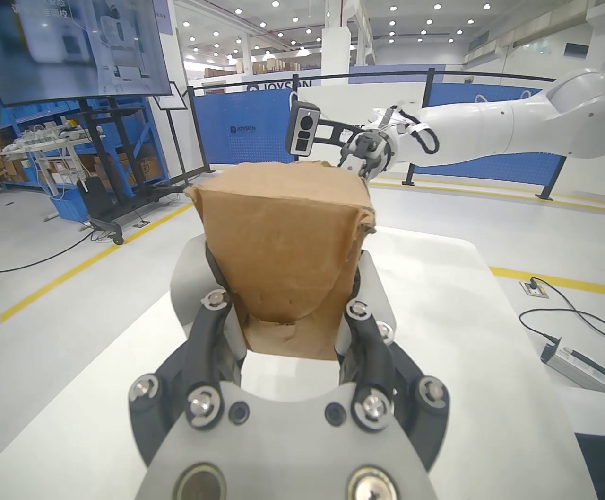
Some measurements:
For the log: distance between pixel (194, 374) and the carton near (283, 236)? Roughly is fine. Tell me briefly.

The estimated distance from the carton near (283, 236) to pixel (194, 374) is 5 centimetres.

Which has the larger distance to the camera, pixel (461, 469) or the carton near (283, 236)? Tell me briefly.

Of pixel (461, 469) and the carton near (283, 236), the camera is farther from pixel (461, 469).

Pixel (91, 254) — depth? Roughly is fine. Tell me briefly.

Seen from the camera, pixel (91, 254) lies at a depth of 166 centimetres.

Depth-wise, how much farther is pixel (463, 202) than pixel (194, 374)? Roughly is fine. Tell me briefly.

Behind pixel (194, 374), at a greater camera distance, sits pixel (463, 202), by 214 centimetres.

